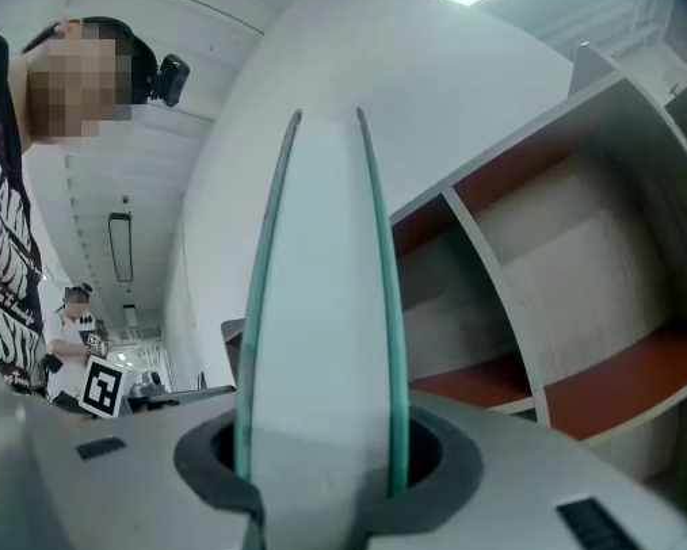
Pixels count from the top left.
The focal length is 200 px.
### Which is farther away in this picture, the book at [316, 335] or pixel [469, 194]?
Pixel [469, 194].

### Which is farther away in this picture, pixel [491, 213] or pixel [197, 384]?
Pixel [197, 384].

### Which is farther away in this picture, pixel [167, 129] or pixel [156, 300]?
Pixel [156, 300].

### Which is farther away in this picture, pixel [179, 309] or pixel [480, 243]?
Pixel [179, 309].

